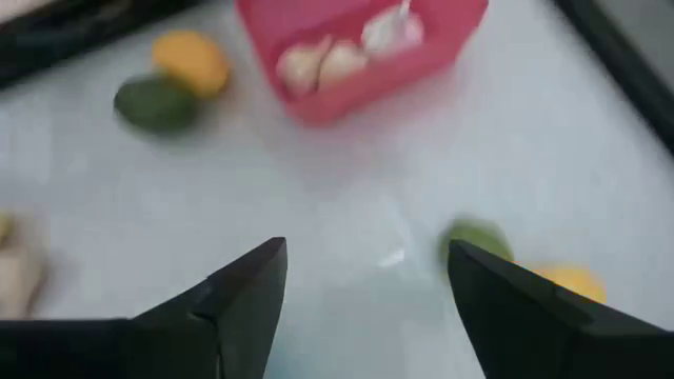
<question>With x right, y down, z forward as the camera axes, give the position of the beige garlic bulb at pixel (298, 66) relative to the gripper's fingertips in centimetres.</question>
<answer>(-4.2, -11.6, 15.8)</answer>
